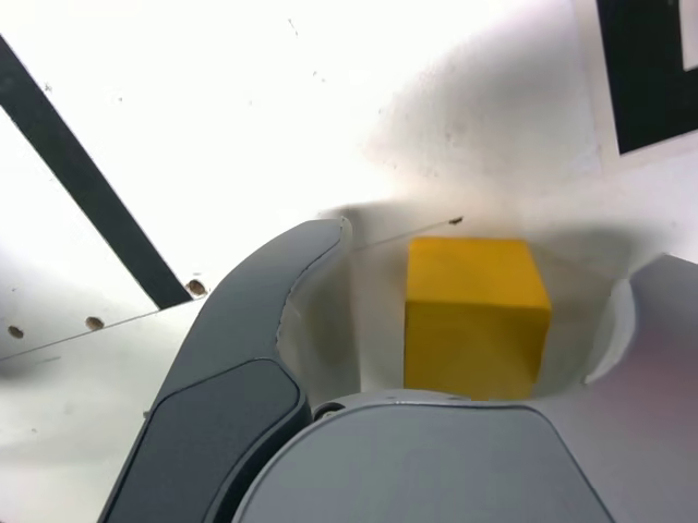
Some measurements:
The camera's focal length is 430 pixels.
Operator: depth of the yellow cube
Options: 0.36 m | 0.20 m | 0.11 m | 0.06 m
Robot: 0.11 m
